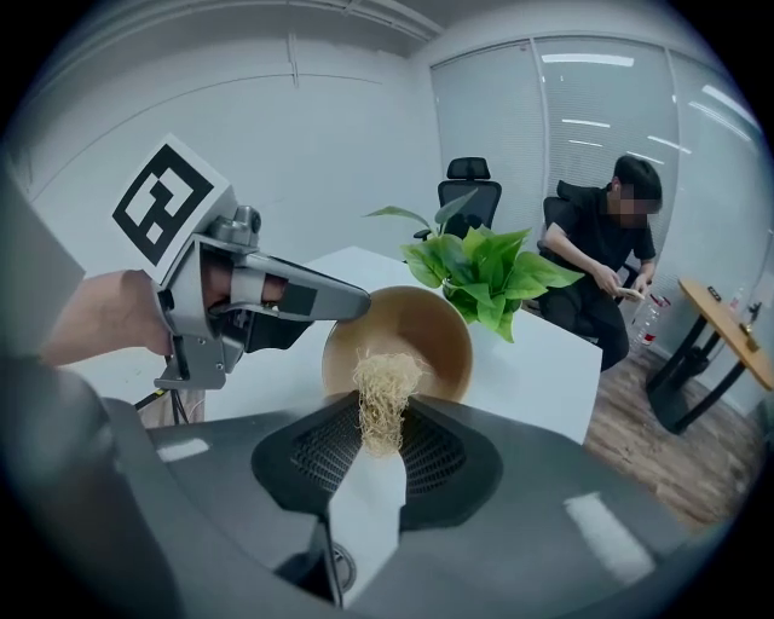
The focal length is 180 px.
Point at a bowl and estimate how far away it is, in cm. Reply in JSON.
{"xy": [417, 330], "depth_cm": 17.2}
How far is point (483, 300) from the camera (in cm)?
15.7
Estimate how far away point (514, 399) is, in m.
0.20
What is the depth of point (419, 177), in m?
1.76
